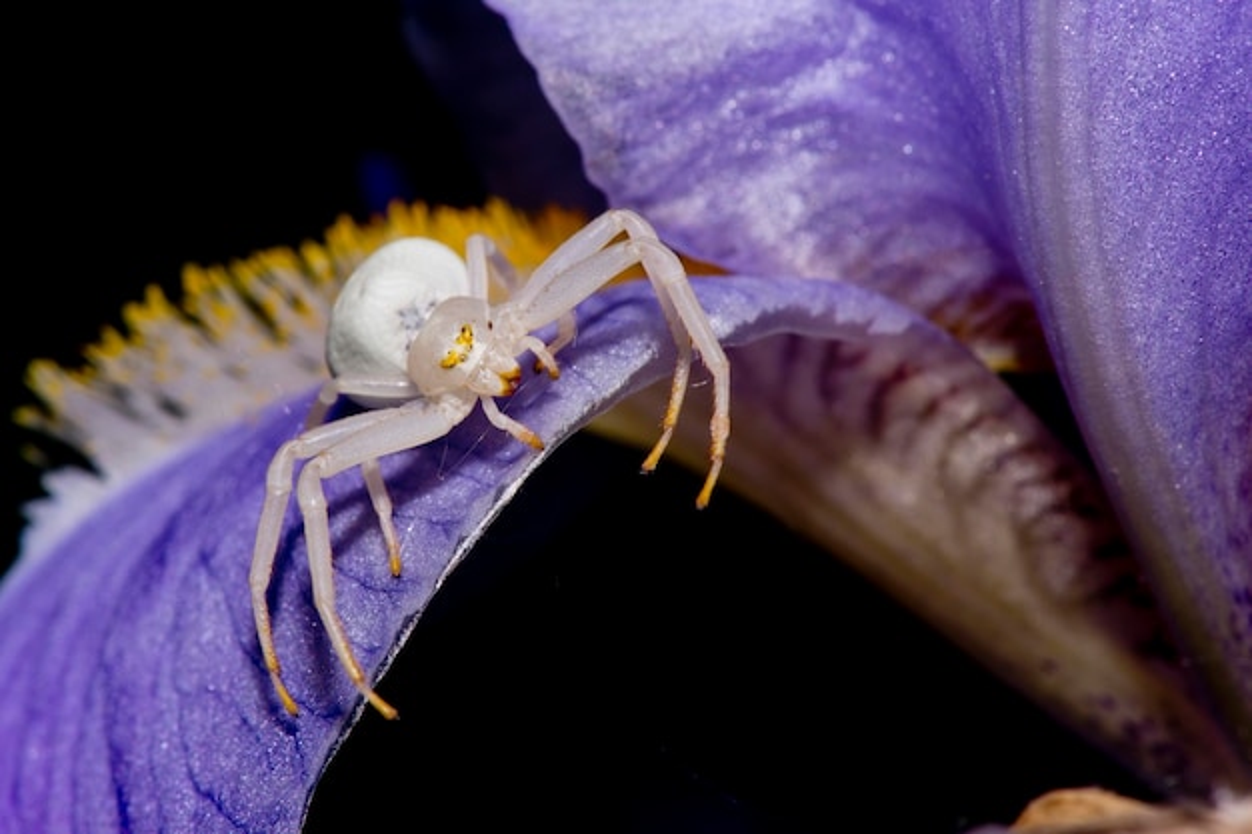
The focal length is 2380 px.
The width across the white spider at (449, 371) works out to 16 millimeters.
The z-distance from the camera to the white spider at (449, 371) is 71 millimeters.
